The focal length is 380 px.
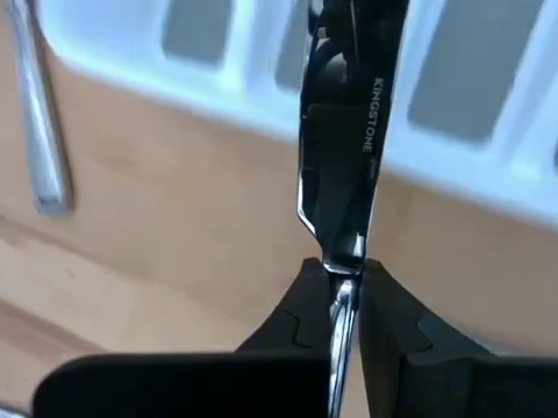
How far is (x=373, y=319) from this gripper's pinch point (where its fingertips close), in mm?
35

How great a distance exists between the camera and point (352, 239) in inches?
3.75

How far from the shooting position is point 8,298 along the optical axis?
0.752ft

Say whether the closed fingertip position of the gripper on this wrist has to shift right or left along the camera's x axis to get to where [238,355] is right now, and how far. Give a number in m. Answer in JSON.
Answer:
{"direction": "left", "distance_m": 0.022}

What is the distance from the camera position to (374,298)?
0.258ft

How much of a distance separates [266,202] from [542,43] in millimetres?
129

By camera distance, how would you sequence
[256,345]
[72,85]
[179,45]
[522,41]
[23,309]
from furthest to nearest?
[23,309]
[72,85]
[179,45]
[522,41]
[256,345]

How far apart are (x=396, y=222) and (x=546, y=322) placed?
7.6 cm

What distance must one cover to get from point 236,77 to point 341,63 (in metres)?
0.090

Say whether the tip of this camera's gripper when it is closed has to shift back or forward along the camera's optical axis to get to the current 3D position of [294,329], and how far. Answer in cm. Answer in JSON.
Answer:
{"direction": "back", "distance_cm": 4.2}

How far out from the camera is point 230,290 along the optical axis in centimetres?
18.9

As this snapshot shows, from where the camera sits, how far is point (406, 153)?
0.499 ft

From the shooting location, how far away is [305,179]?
9.6cm

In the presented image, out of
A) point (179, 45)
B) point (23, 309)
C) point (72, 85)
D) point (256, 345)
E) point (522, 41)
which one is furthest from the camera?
point (23, 309)

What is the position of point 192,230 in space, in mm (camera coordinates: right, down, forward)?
(-43, 11, 191)

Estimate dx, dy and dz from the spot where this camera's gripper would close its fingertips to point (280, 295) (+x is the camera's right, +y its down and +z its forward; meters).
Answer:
(-0.017, 0.023, 0.074)

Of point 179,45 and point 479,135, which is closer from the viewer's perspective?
point 479,135

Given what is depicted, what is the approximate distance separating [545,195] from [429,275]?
0.056 m

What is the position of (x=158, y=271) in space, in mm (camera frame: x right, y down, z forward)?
(-62, 32, 199)

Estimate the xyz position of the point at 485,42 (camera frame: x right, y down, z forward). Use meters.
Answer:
(0.082, -0.066, 0.143)

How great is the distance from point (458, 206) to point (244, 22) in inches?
4.79

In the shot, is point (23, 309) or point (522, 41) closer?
point (522, 41)

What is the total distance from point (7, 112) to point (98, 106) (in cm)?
5.7

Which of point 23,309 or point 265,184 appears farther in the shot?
point 23,309

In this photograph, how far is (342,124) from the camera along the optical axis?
9.1 cm

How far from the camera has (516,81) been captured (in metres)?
0.141

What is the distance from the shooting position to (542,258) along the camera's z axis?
0.148 meters
